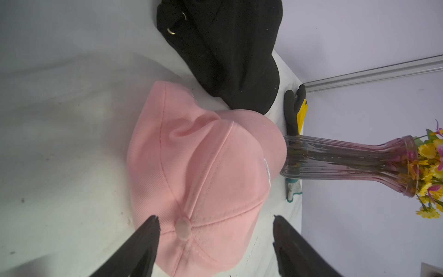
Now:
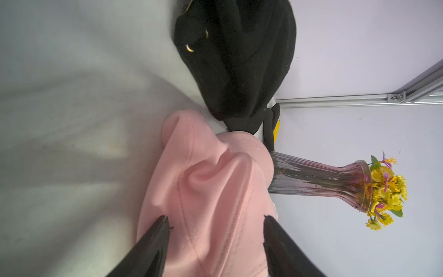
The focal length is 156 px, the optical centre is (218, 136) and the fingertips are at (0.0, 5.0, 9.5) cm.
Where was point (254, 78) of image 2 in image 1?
[221, 43]
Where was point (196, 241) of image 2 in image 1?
[171, 181]
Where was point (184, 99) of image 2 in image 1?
[173, 77]
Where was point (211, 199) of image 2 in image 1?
[187, 150]
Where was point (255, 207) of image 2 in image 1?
[232, 161]
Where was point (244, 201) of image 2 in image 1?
[217, 154]
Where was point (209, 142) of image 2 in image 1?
[182, 103]
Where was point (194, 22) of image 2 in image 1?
[169, 7]
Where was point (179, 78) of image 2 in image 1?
[167, 59]
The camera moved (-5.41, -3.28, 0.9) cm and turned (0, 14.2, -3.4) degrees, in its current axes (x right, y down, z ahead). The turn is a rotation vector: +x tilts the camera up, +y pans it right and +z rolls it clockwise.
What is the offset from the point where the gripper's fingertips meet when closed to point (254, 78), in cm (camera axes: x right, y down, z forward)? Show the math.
Match in image 1: (221, 43)
Lens distortion: small
Corrected for the turn = (221, 43) rotated by (0, -14.2, 3.4) degrees = (187, 40)
Shift in x = 187 - 254 = -67 px
Pixels from centre = 187 - 218 = -31 px
Depth = (focal length * move right - pixels from centre * move ahead) / shift = (156 * (-5.41) - (-31) * 0.9) / (-67) = (-843.96 - (-27.9)) / (-67) = -816.06 / (-67) = 12.2 cm
Right of the camera: about 2.8 cm
Down from the camera: about -4.3 cm
Offset = (right, down, depth) - fingertips = (2.8, -4.3, 12.2) - (0.0, 5.0, 9.5) = (2.8, -9.3, 2.7) cm
Would closing now pinch that exact spot? no
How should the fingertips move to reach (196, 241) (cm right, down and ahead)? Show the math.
Match in image 1: (171, 181)
Lens distortion: small
Corrected for the turn = (171, 181) rotated by (0, -14.2, 3.4) degrees = (121, 182)
Shift in x = 121 - 196 = -75 px
Pixels from centre = 121 - 218 = -97 px
Depth = (focal length * move right - pixels from centre * move ahead) / shift = (156 * (-5.41) - (-97) * 0.9) / (-75) = (-843.96 - (-87.3)) / (-75) = -756.66 / (-75) = 10.1 cm
Right of the camera: about -1.4 cm
Down from the camera: about 6.3 cm
Offset = (right, down, depth) - fingertips = (-1.4, 6.3, 10.1) - (0.0, 5.0, 9.5) = (-1.4, 1.3, 0.6) cm
Would closing now pinch that exact spot? maybe
